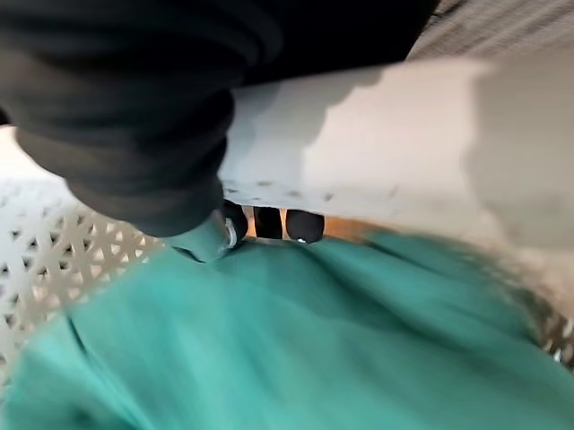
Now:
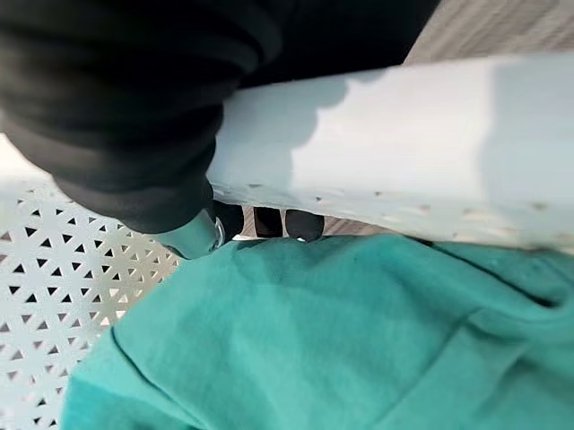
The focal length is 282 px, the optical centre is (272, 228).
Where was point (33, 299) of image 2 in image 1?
out of view
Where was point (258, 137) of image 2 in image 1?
moved
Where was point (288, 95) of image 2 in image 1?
moved
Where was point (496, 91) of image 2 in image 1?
moved
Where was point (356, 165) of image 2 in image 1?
moved
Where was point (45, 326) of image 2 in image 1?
out of view
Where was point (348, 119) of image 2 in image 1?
moved
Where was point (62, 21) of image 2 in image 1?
on the gripper
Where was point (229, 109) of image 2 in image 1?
moved
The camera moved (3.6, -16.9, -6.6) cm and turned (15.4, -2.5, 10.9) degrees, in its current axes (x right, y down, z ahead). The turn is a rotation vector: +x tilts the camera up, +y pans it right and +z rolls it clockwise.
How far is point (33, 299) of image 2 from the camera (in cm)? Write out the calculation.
Match in image 1: out of view, so can't triangulate
Depth by eye: about 14.8 cm
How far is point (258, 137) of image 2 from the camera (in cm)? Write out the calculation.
Match in image 1: it moved, so can't triangulate
Depth by eye: about 6.9 cm
